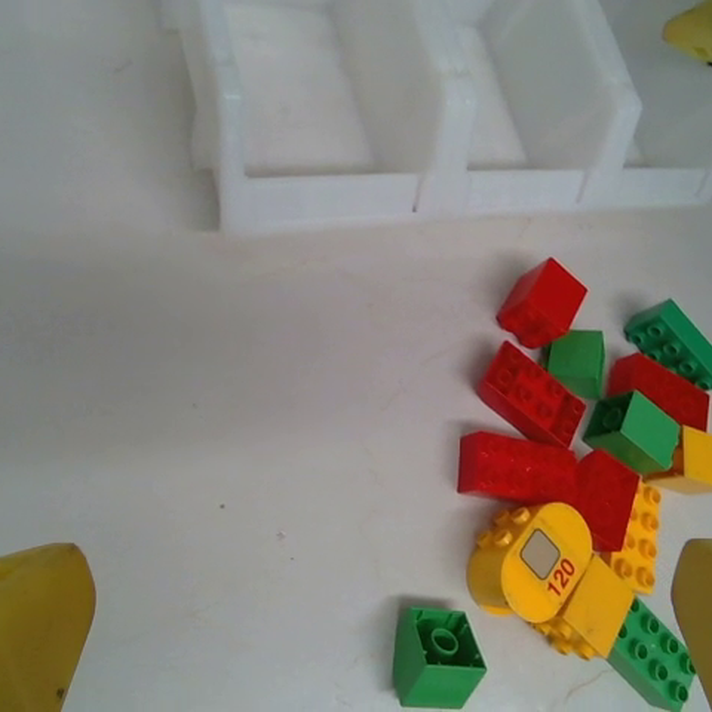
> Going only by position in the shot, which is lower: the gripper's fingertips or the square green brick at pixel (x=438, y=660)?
In the shot, the square green brick at pixel (x=438, y=660) appears lower than the gripper's fingertips.
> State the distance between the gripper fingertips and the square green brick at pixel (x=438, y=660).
The distance from the fingertips to the square green brick at pixel (x=438, y=660) is 197 mm.
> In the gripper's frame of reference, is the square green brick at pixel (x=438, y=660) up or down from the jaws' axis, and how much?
The TCP, moving up or down in the gripper's own frame to center on the square green brick at pixel (x=438, y=660), needs to go 164 mm down.
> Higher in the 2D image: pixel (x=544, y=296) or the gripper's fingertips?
In the 2D image, pixel (x=544, y=296) appears higher than the gripper's fingertips.
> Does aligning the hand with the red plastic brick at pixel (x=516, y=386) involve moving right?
yes
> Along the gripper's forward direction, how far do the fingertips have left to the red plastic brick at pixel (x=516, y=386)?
The approach depth from the fingertips to the red plastic brick at pixel (x=516, y=386) is about 215 mm.
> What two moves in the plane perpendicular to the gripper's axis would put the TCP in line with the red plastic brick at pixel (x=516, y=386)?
The alignment correction needed for the red plastic brick at pixel (x=516, y=386) in the end effector's frame is 77 mm right and 83 mm down.
